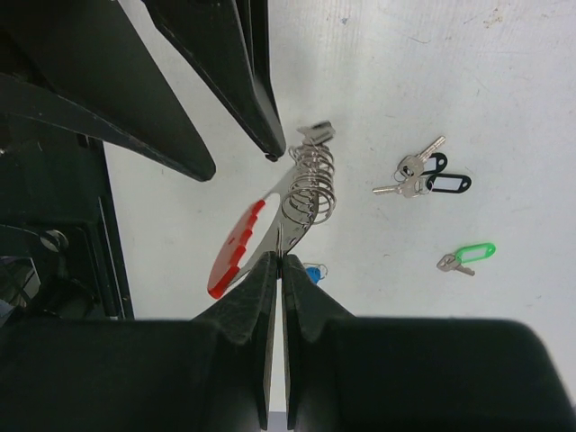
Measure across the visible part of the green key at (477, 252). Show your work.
Actual span ≈ 4.7 cm
Endpoints: (456, 256), (495, 249)
Apparent span = sqrt((495 - 456)^2 + (256 - 249)^2) = 40 px
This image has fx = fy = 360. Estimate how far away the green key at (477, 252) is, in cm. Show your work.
Depth = focal length * actual span / apparent span = 360 * 4.7 / 40 = 42.3 cm
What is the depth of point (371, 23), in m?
0.301
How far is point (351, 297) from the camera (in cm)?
45.7
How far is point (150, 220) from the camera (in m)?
0.397
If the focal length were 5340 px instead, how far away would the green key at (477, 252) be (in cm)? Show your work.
Depth = focal length * actual span / apparent span = 5340 * 4.7 / 40 = 627.5 cm
